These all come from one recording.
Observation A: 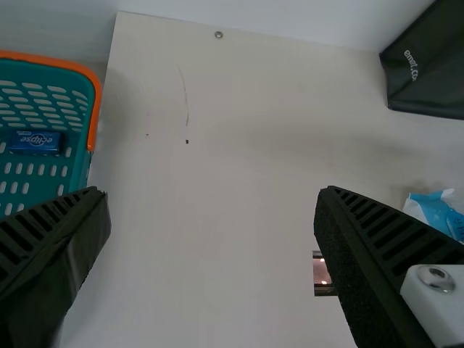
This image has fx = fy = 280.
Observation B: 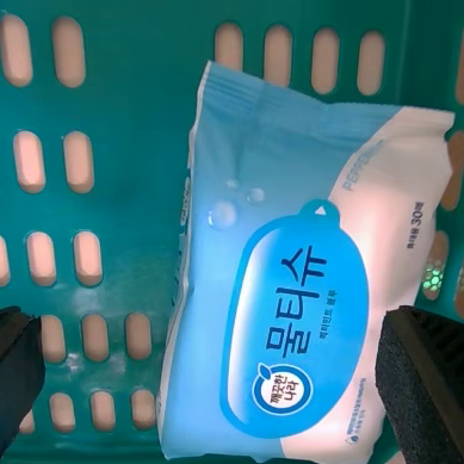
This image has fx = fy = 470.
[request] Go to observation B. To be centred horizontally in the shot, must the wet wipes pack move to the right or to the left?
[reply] left
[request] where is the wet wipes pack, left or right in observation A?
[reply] left
